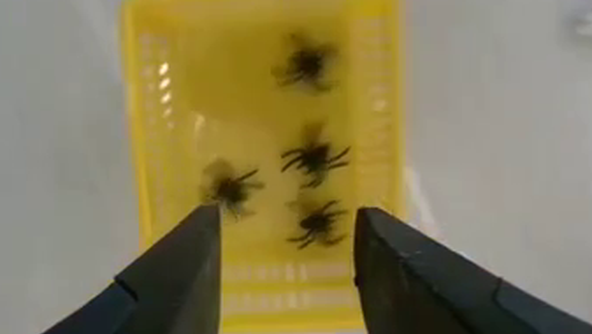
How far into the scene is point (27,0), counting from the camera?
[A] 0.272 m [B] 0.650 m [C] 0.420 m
A

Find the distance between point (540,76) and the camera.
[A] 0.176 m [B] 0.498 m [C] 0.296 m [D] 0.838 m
C

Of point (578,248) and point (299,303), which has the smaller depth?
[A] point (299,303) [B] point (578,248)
A

